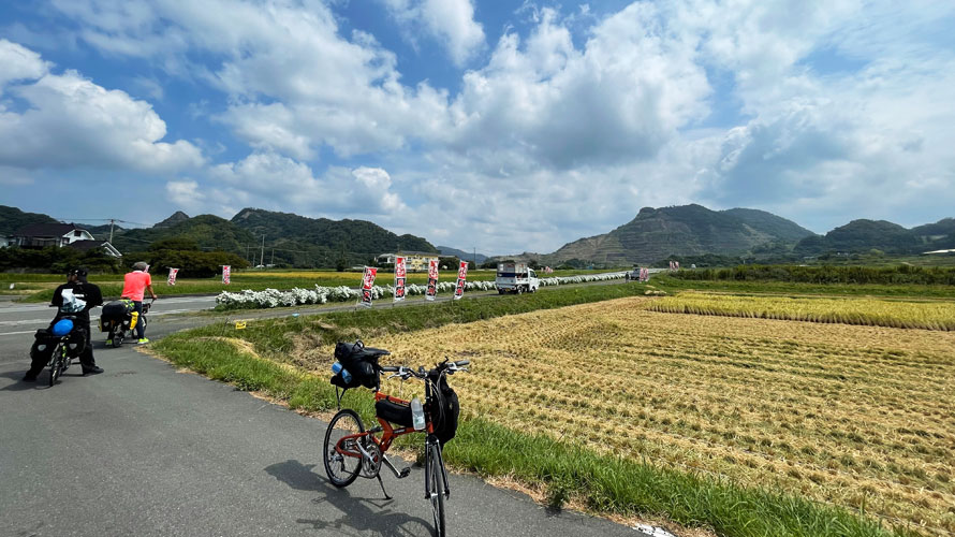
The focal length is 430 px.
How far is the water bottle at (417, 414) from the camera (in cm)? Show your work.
Endpoints: (415, 397), (419, 430)
Real span ≈ 24.1 cm
Apparent span = √((419 - 415)² + (430 - 397)²) = 33 px
Distance = focal length · real span / apparent span = 430 · 24.1 / 33 = 314.0 cm
